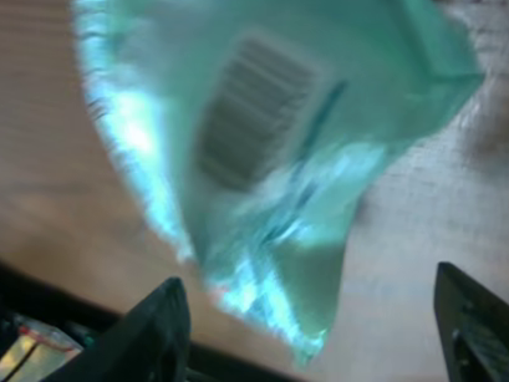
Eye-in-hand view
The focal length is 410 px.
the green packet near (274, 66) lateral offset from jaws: 0.003 m left
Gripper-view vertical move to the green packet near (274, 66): Up
